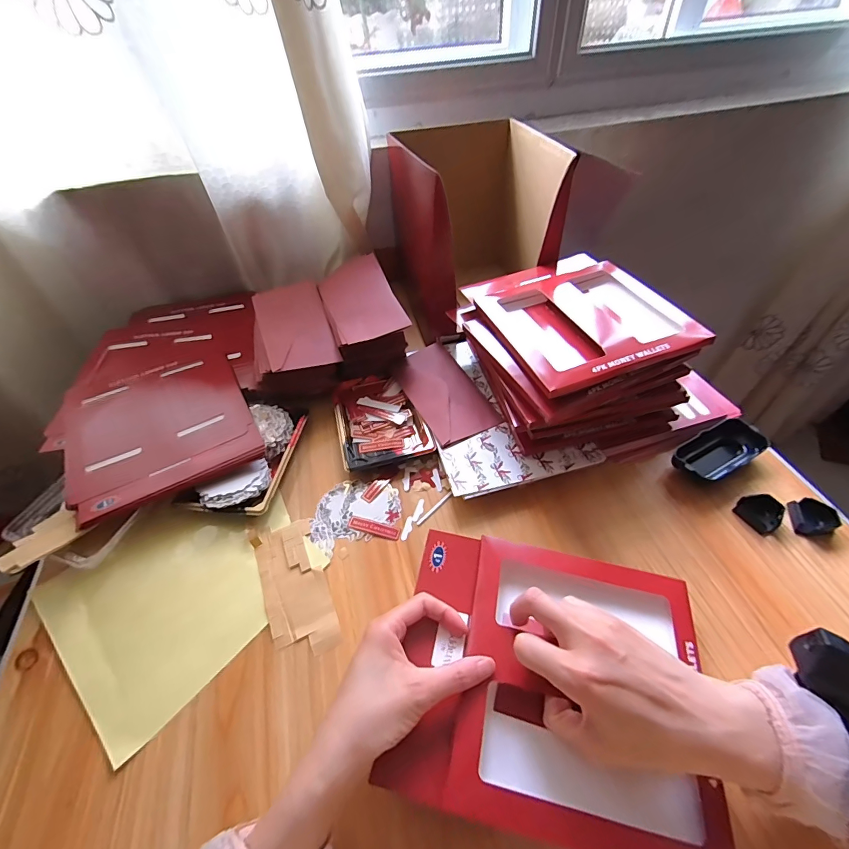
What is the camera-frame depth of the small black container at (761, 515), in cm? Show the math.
Edges: (741, 497), (778, 529)
True size parallel to the image plane ≈ 5.1 cm
Apparent size = √((778 − 741)² + (529 − 497)²) = 49 px
Focal length ≈ 410 px
Depth = focal length × true size / apparent size = 410 × 5.1 / 49 = 42.7 cm
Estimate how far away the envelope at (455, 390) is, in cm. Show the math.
Edges: (416, 351), (473, 435)
True size parallel to the image plane ≈ 14.0 cm
Apparent size = √((473 − 416)² + (435 − 351)²) = 102 px
Depth = focal length × true size / apparent size = 410 × 14.0 / 102 = 56.3 cm
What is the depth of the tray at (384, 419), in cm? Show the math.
Edges: (342, 457), (433, 437)
True size parallel to the image plane ≈ 12.6 cm
Apparent size = √((433 − 342)² + (457 − 437)²) = 93 px
Depth = focal length × true size / apparent size = 410 × 12.6 / 93 = 55.5 cm
